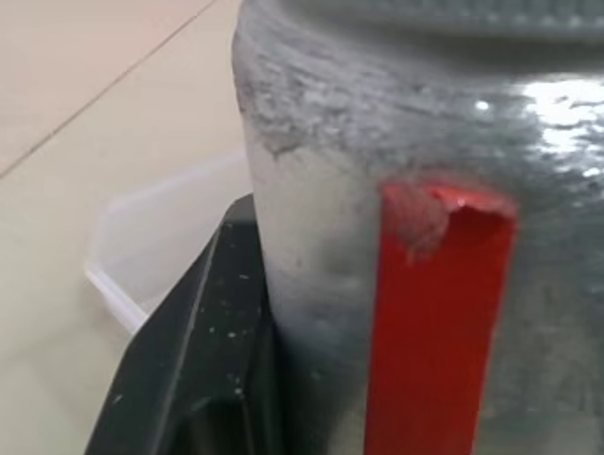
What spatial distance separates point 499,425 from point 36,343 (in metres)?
0.208

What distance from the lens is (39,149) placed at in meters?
0.349

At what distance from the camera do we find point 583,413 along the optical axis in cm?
6.1

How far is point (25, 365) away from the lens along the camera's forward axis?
232 mm

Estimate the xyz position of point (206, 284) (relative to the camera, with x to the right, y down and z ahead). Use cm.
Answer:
(-0.9, 0.6, 7.2)

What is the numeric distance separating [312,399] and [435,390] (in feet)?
0.046

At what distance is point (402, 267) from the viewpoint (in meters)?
0.055

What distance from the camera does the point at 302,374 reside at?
68 mm

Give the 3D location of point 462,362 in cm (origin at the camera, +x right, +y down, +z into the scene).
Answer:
(1.3, 1.1, 5.7)

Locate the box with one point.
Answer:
[157,246]

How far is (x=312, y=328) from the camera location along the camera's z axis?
6.4cm

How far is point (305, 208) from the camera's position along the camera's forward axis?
0.192 feet

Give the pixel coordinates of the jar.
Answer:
(481,283)

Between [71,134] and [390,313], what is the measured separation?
332 mm

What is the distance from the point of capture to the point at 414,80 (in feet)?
0.169

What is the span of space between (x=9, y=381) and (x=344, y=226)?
0.199 metres
